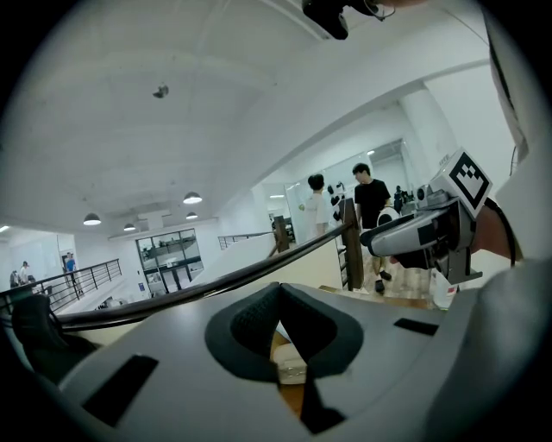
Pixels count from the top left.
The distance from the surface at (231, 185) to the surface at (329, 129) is 10ft.
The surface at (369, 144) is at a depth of 8ft.
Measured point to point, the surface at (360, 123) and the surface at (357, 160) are 3ft apart.
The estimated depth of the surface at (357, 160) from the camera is 9ft.
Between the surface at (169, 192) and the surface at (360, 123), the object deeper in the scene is the surface at (169, 192).
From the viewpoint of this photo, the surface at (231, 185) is 12ft away.
